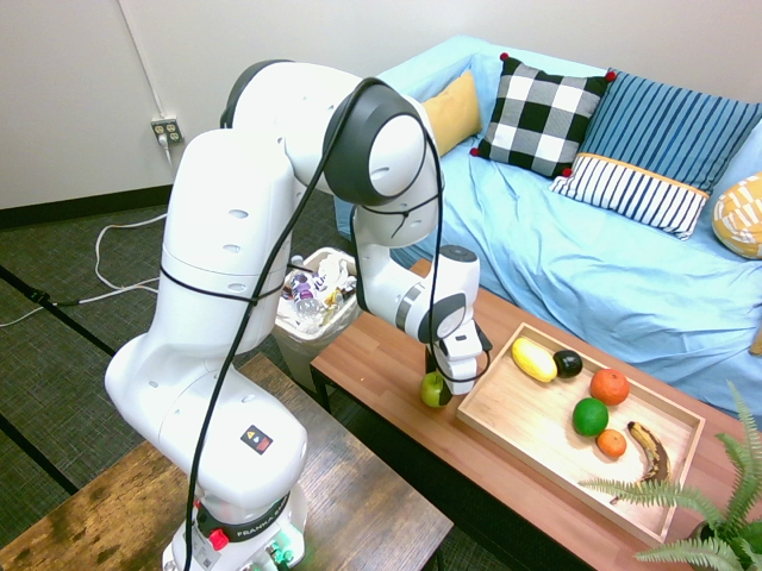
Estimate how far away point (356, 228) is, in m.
0.677
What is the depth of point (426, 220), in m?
0.565
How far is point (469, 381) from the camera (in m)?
0.845
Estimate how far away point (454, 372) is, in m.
0.830
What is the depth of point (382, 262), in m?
0.752
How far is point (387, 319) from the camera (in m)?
0.782
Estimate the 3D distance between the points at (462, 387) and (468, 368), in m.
0.041
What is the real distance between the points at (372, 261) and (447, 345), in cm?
21.7
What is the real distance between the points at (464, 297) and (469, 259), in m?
0.063
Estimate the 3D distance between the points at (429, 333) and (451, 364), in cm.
12.3
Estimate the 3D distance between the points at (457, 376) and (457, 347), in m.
0.054
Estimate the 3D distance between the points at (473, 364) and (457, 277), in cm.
17.2
